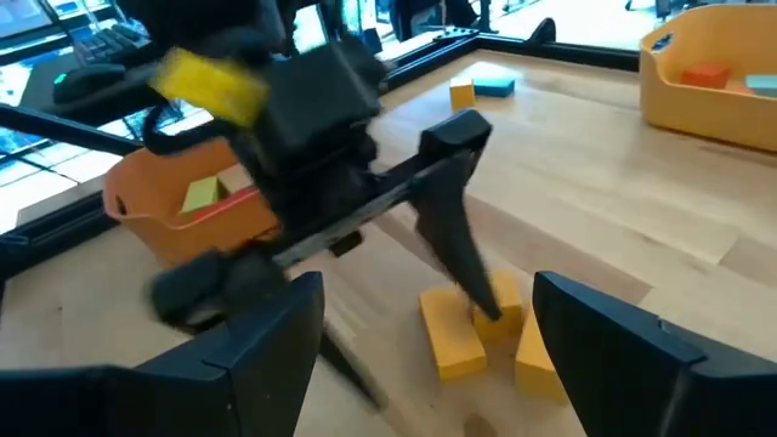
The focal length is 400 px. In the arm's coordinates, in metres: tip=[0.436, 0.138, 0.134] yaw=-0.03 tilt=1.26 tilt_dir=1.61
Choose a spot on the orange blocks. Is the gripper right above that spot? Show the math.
Orange blocks: at (487, 334)
Spot straight below the gripper: below the image
Offset right in the image ~ 0.016 m
Offset up in the image ~ 0.076 m
Image right, in the arm's axes = (cos(yaw), sin(yaw)) = (cos(-0.03), sin(-0.03)) = (1.000, -0.030)
Image up, in the arm's axes = (-sin(yaw), cos(yaw)) = (0.030, 1.000)
Move = offset right * image right + offset up * image up = 0.016 * (1.000, -0.030) + 0.076 * (0.030, 1.000) = (0.018, 0.076) m
Goal = tip + move = (0.436, 0.138) + (0.018, 0.076) = (0.454, 0.214) m
Length of the move = sqrt(0.018**2 + 0.076**2) = 0.078 m
Lined up (within 0.02 m)? 0.078 >= 0.02, so no
